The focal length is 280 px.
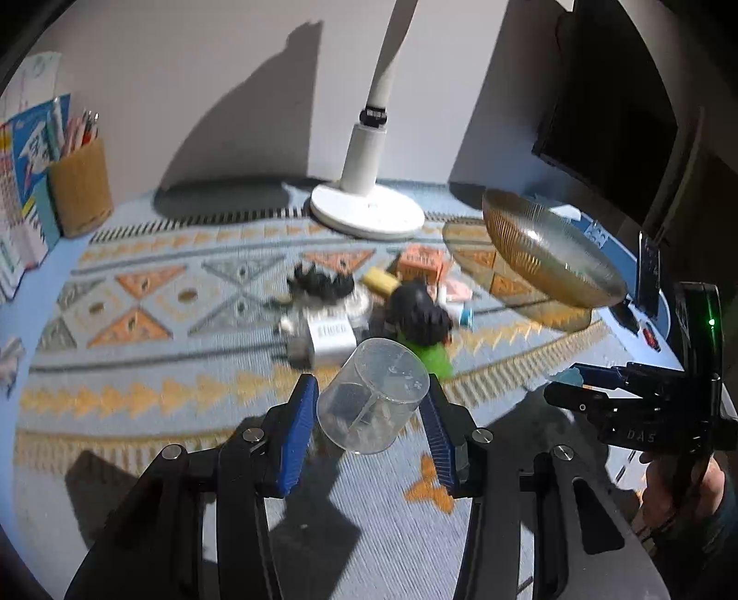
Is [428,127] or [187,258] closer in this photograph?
[187,258]

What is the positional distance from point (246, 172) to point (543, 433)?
0.480 meters

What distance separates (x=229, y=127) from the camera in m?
0.302

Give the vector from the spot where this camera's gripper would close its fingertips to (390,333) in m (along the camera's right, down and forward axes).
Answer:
(0.020, -0.015, 0.096)

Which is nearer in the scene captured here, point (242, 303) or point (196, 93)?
point (242, 303)

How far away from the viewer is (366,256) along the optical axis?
0.298 meters

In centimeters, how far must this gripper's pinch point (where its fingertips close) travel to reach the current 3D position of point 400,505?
7.9

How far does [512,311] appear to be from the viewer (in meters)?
0.287

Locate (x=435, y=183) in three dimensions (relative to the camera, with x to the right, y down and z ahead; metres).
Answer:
(0.130, -0.236, 0.486)

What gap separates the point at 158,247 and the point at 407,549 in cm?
34.2

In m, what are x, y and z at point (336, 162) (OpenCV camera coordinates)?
(-0.045, -0.229, 0.404)

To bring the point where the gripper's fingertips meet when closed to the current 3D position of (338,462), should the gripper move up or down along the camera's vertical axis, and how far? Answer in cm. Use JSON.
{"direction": "down", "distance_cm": 5.3}

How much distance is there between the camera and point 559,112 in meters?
0.316

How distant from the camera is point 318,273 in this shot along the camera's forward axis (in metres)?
0.205

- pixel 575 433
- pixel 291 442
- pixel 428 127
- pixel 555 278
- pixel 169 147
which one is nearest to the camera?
pixel 291 442

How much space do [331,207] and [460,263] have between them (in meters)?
0.172

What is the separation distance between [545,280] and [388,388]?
0.879 ft

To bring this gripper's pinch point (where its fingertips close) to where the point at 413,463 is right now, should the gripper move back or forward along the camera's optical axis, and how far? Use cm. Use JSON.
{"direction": "forward", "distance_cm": 2.2}

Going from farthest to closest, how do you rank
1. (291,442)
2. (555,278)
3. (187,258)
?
(555,278), (187,258), (291,442)

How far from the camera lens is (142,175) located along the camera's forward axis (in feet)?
0.940

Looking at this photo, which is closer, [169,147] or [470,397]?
[470,397]

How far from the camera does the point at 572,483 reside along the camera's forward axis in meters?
0.048

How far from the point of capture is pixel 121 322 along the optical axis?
0.169 meters

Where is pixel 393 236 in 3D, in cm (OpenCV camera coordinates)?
(3.2, -8.5, 32.4)

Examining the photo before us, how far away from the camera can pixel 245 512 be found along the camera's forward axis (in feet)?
0.147

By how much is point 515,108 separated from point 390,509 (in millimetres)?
642

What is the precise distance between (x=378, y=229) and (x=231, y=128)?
25.8cm
